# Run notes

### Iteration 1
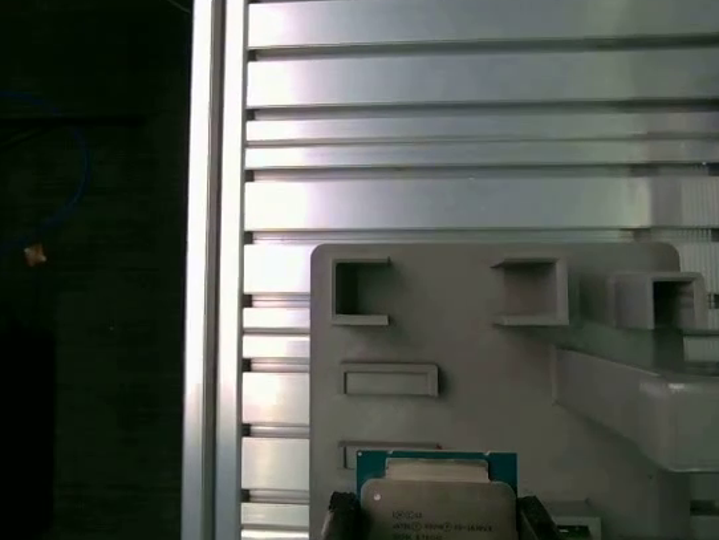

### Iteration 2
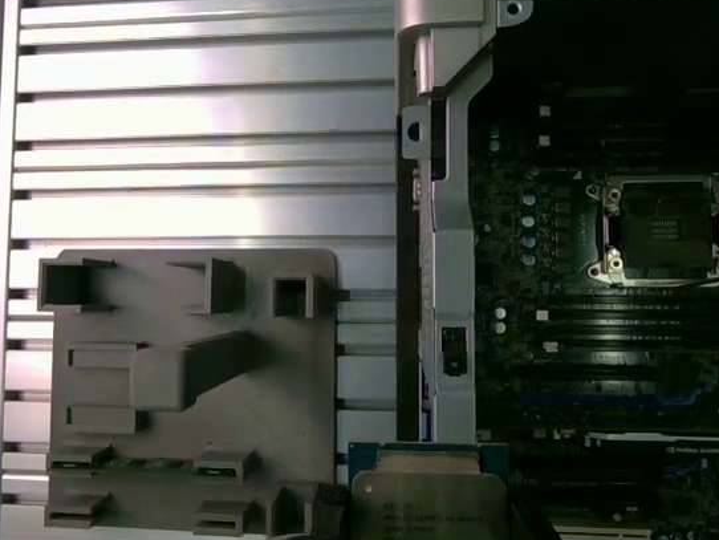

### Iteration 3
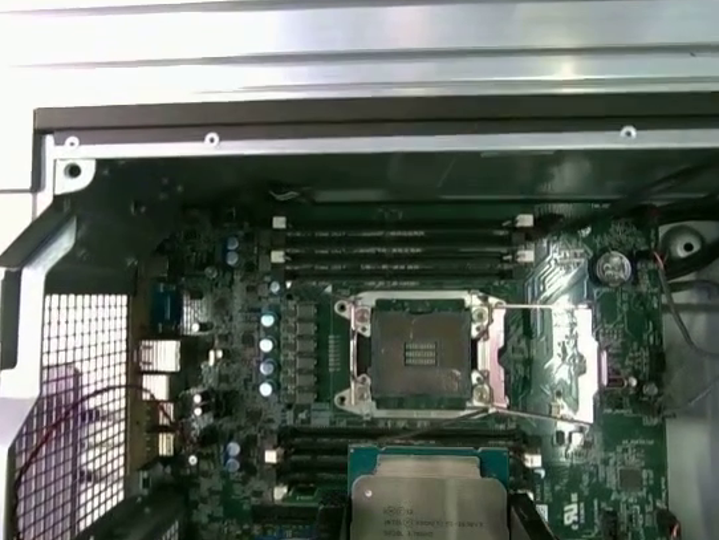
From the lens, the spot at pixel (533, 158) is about 18.7 cm away.
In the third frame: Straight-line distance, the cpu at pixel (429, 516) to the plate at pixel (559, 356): 18.1 cm.
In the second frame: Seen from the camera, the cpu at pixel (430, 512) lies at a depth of 14.3 cm.
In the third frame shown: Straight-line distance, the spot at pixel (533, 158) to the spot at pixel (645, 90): 4.0 cm.
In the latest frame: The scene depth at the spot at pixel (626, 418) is 30.7 cm.
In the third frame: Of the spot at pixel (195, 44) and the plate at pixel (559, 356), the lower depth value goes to the spot at pixel (195, 44).
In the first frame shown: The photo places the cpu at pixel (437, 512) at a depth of 15.0 cm.
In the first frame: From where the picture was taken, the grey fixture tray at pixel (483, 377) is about 32.0 cm away.
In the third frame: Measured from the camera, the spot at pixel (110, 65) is 18.6 cm away.
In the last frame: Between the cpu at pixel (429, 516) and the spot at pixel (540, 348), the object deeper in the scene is the spot at pixel (540, 348).
